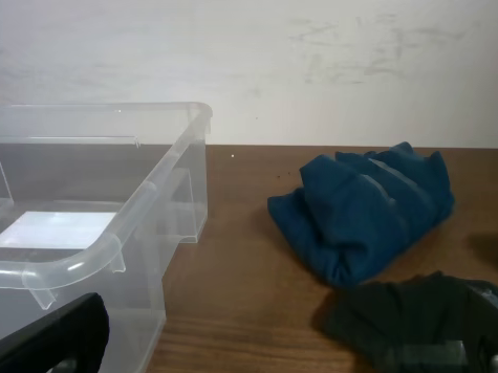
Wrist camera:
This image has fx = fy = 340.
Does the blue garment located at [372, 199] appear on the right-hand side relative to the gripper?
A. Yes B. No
A.
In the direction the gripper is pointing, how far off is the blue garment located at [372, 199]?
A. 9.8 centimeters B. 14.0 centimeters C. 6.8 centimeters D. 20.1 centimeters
D.
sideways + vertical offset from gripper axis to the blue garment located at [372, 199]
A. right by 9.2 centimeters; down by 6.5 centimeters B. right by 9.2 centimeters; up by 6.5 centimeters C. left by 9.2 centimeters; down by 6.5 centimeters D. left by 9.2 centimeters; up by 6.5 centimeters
A.
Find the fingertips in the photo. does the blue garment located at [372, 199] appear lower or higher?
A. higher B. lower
A.
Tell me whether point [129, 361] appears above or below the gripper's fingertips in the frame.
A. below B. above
A.
